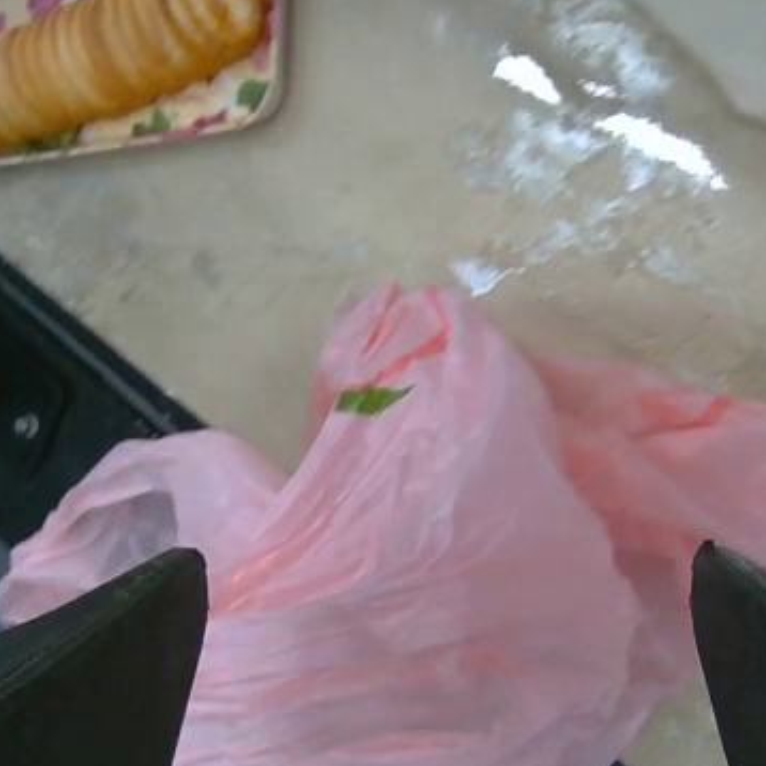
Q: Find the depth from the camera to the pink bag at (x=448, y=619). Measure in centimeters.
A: 19.3
